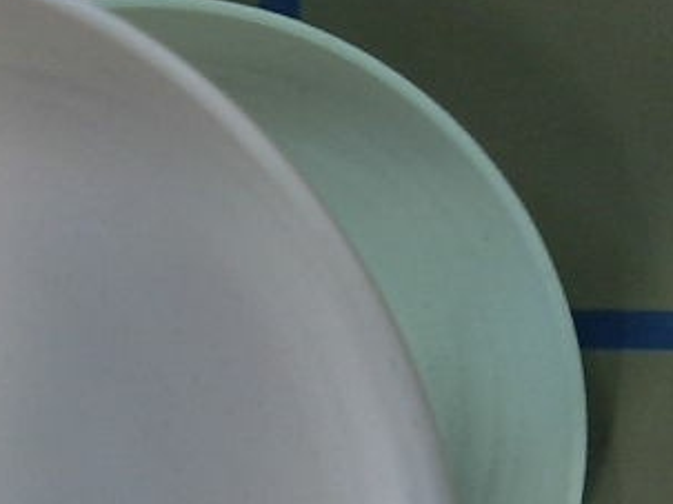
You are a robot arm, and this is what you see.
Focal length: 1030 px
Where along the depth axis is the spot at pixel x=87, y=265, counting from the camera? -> 7.1 in
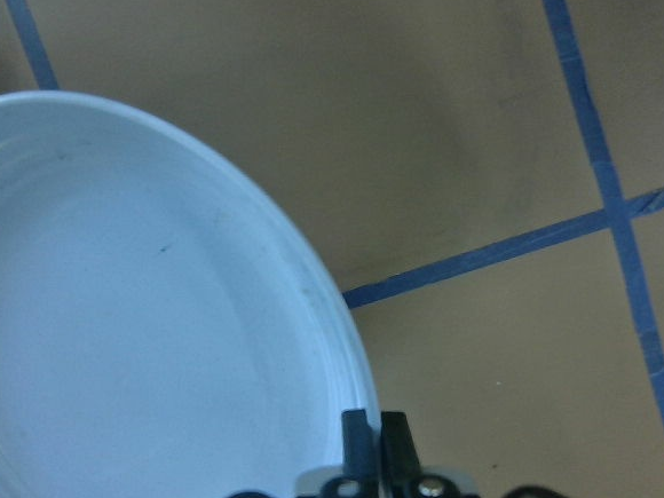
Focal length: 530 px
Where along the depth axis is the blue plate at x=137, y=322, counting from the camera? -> 7.2 in
